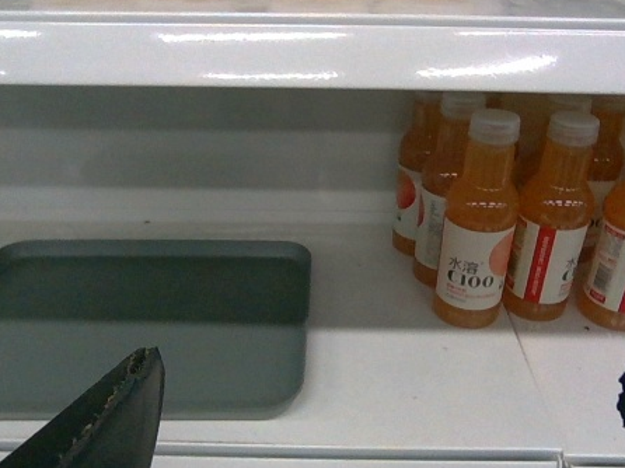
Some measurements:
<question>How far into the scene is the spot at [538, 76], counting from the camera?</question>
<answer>252 mm.</answer>
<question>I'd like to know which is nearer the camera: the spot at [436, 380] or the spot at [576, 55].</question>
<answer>The spot at [576, 55].</answer>
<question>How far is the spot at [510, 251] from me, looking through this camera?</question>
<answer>508 mm.</answer>
